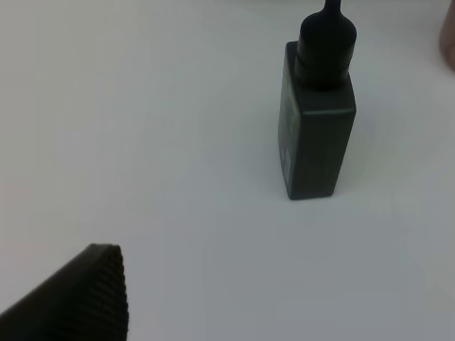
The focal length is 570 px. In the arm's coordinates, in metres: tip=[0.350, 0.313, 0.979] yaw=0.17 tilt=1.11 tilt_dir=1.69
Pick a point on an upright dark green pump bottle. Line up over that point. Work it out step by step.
Upright dark green pump bottle: pixel (317, 116)
Going straight down, the gripper lands: below the image
Error right in the image: about 0.032 m
Error up in the image: about 0.158 m
Image right, in the arm's axes = (cos(yaw), sin(yaw)) = (cos(0.17), sin(0.17)) = (0.986, 0.169)
Image up, in the arm's axes = (-sin(yaw), cos(yaw)) = (-0.169, 0.986)
Move = error right * image right + error up * image up = 0.032 * (0.986, 0.169) + 0.158 * (-0.169, 0.986) = (0.005, 0.161) m
Target = tip + move = (0.350, 0.313) + (0.005, 0.161) = (0.355, 0.474) m
Length of the move = sqrt(0.005^2 + 0.161^2) = 0.161 m
Lined up before moving (within 0.02 m)? 0.161 >= 0.02, so no
